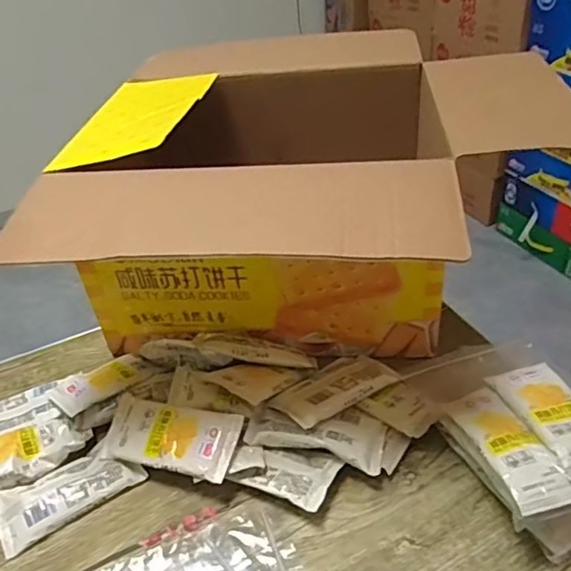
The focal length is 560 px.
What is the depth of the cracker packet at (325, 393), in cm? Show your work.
Edges: (267, 405), (400, 377)
True size ~ 14.1 cm
Size in the image = sqrt((400 - 267)**2 + (405 - 377)**2) = 136 px
Distance = focal length * true size / size in the image = 560 * 14.1 / 136 = 58.1 cm
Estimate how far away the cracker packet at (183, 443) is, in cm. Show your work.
Edges: (113, 419), (234, 451)
True size ~ 12.2 cm
Size in the image = sqrt((234 - 113)**2 + (451 - 419)**2) = 125 px
Distance = focal length * true size / size in the image = 560 * 12.2 / 125 = 54.7 cm
